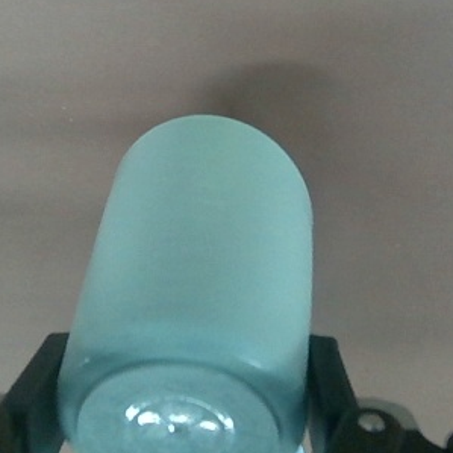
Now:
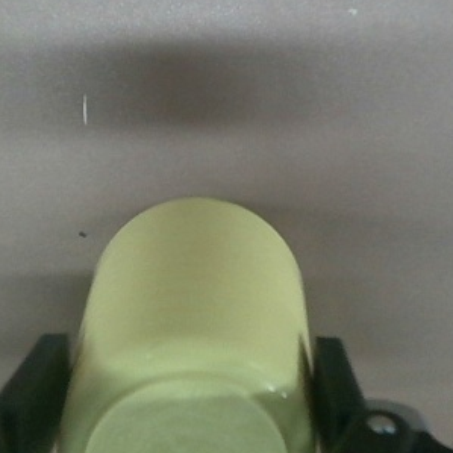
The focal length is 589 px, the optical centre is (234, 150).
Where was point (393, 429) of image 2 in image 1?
on the gripper
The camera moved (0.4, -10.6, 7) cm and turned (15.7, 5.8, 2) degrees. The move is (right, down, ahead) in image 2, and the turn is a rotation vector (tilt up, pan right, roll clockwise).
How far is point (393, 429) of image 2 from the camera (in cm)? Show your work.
Match in image 1: it moves with the camera, so can't triangulate
Estimated depth ≈ 11.0 cm
